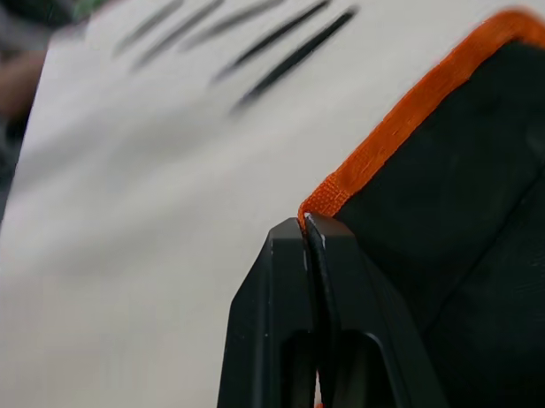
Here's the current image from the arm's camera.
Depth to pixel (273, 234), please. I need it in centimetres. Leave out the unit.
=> 7.9
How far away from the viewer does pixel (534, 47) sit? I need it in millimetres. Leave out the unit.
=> 123
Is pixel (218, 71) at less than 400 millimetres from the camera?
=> yep
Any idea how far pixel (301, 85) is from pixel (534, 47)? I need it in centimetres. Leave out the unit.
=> 12.8
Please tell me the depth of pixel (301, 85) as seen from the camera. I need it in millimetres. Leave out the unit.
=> 225
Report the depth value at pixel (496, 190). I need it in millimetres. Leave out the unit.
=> 105
